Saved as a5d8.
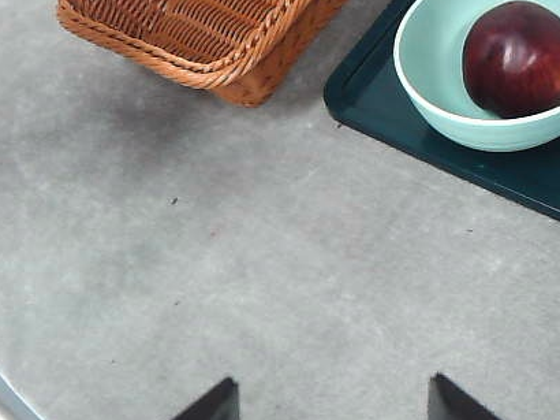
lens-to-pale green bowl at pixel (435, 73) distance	37 centimeters
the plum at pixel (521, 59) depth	32 centimeters
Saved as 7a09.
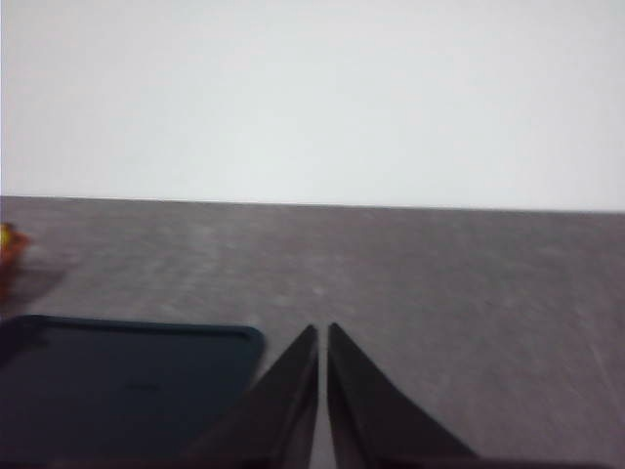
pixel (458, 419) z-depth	34 centimeters
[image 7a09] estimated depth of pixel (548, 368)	39 centimeters
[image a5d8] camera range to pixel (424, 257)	34 centimeters
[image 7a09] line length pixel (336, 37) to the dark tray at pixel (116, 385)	52 centimeters
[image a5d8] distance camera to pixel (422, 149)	37 centimeters
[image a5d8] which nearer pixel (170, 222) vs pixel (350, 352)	Pixel (350, 352)
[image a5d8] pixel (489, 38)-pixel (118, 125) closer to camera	Pixel (489, 38)
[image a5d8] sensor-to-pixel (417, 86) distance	35 centimeters
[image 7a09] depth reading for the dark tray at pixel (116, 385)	37 centimeters
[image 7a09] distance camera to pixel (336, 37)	63 centimeters
